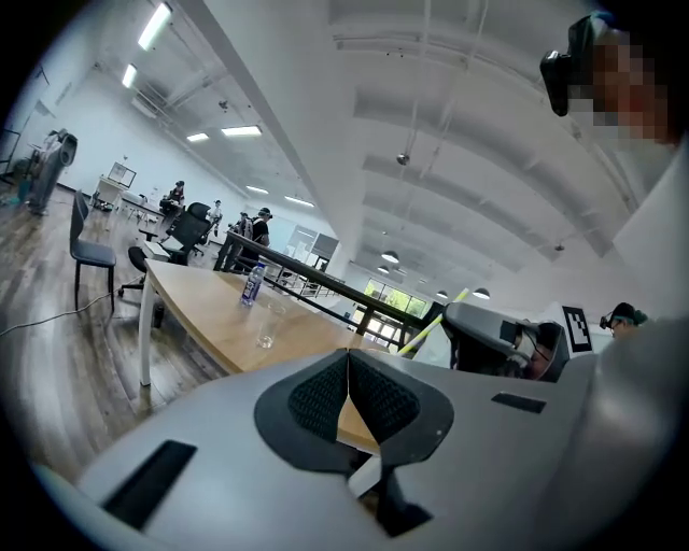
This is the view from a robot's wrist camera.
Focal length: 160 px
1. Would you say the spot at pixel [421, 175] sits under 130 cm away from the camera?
No.
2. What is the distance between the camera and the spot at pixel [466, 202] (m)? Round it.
3.08 m.
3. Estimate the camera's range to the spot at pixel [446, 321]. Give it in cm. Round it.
16 cm.
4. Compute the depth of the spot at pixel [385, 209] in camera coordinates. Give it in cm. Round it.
463 cm.
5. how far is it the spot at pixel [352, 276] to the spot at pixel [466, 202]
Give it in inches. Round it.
182 in.
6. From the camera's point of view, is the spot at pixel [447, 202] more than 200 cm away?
Yes.
